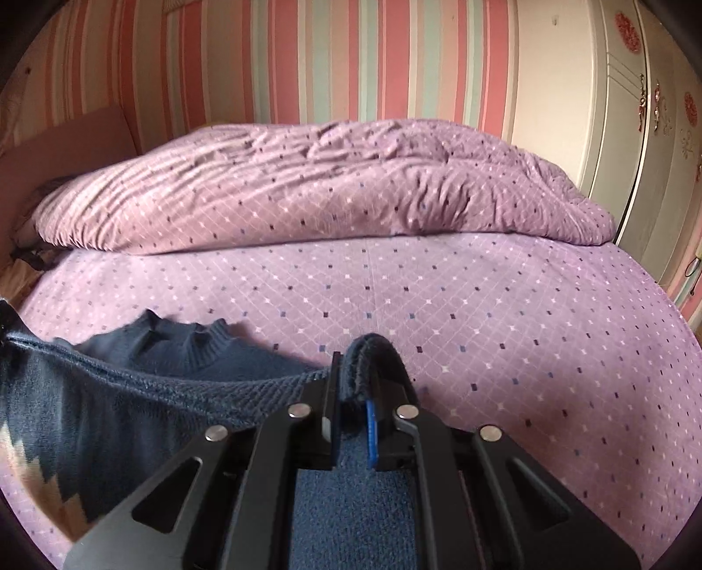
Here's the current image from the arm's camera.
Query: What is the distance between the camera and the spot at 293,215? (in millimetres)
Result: 421 millimetres.
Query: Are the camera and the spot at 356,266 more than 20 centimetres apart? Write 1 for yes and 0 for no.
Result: 1
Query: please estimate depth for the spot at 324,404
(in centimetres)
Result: 8.4 centimetres.
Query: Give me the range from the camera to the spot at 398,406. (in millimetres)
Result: 82 millimetres.
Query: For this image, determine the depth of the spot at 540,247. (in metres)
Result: 0.419 metres.
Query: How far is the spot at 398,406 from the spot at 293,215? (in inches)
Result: 15.3 inches.
